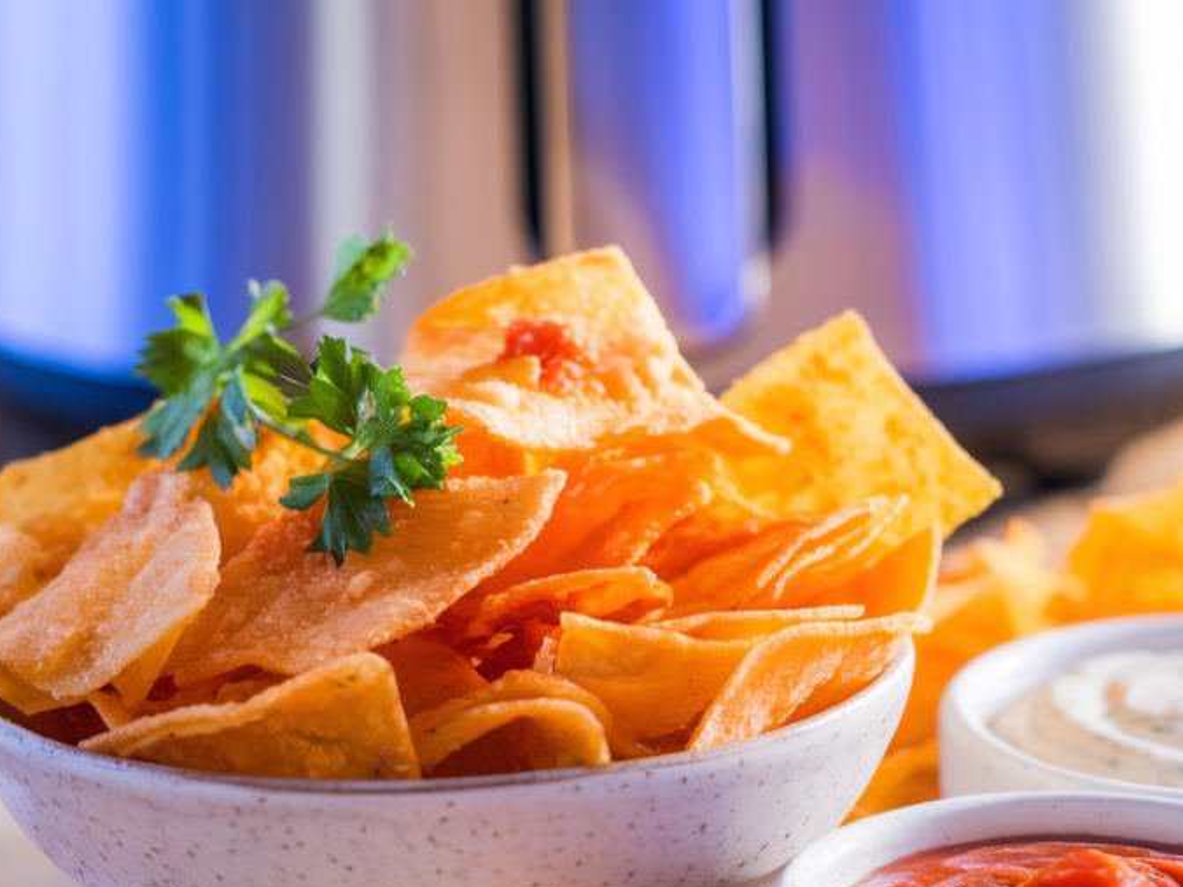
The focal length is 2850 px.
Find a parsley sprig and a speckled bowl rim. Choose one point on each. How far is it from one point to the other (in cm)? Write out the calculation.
Parsley sprig: at (300, 399), depth ≈ 41.8 cm
Speckled bowl rim: at (384, 788), depth ≈ 38.1 cm
Difference in the image plane ≈ 5.7 cm
Depth difference = 41.8 - 38.1 = 3.7 cm
Straight-line distance = √(difference in the image plane² + depth difference²) = √(5.7² + 3.7²) = 6.8 cm
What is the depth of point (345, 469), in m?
0.40
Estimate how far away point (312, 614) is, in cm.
39.6
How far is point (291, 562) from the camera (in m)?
0.41
